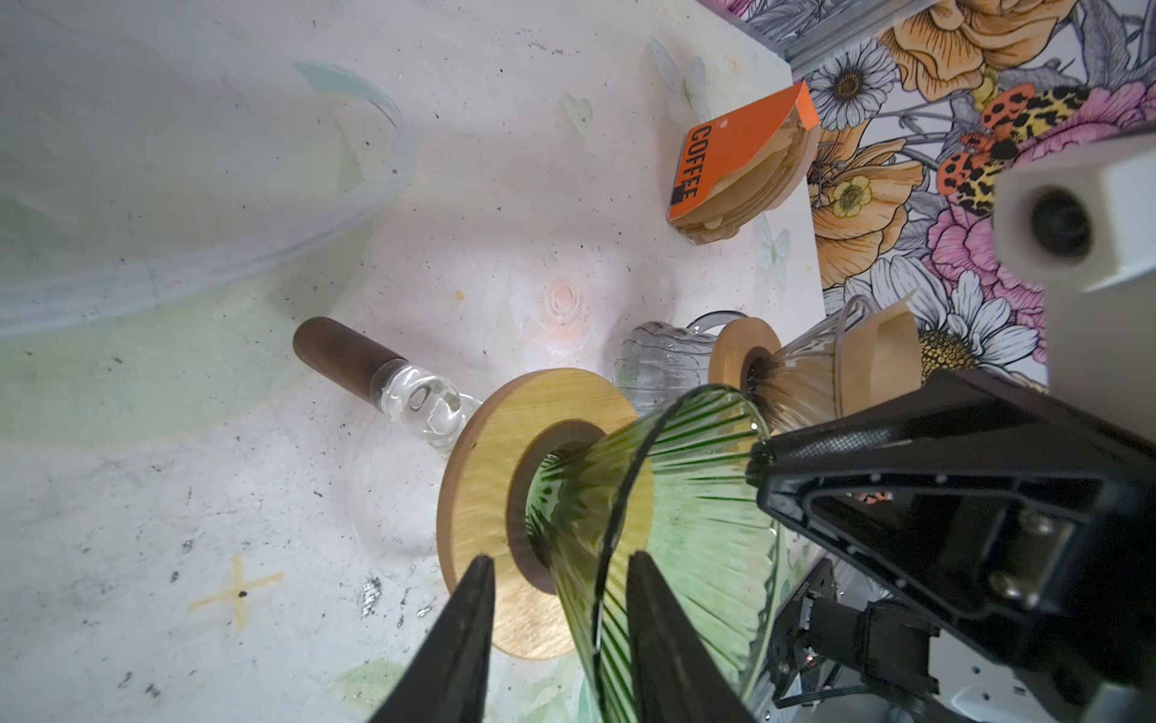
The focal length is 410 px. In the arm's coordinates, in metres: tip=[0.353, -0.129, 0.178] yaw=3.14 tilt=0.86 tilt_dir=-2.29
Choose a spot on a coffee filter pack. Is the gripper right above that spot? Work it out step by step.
Coffee filter pack: pixel (739, 170)
Where the gripper would land: (470, 534)
Error right in the picture ≈ 0.286 m
Error up in the picture ≈ 0.240 m
Picture right, in the arm's axes = (cos(yaw), sin(yaw)) = (cos(3.14), sin(3.14)) = (-1.000, 0.002)
Picture up, in the arm's axes = (-sin(yaw), cos(yaw)) = (-0.002, -1.000)
Move = error right × picture right + error up × picture up = 0.286 × (-1.000, 0.002) + 0.240 × (-0.002, -1.000) = (-0.286, -0.239) m
Target = tip + move = (0.353, -0.129) + (-0.286, -0.239) = (0.067, -0.368) m
Length of the move = √((-0.286)² + (-0.239)²) = 0.373 m
Lined up (within 0.02 m)? 0.373 ≥ 0.02, so no
